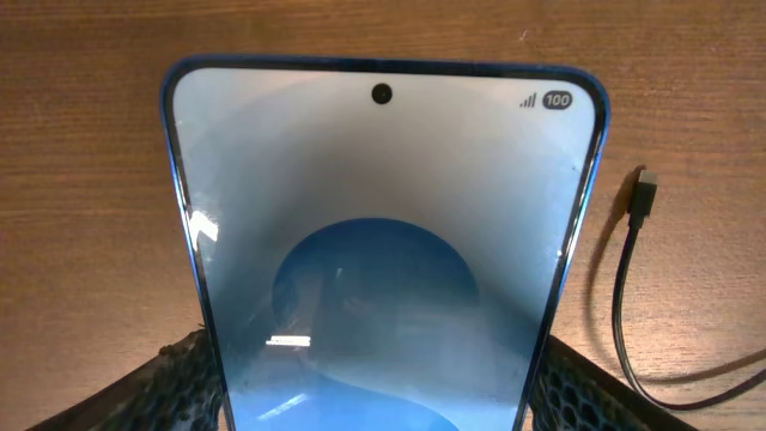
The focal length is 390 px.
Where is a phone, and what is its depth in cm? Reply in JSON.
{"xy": [384, 177], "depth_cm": 7.0}
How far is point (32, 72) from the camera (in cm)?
20.2
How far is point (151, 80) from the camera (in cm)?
20.3
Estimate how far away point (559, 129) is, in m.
0.064
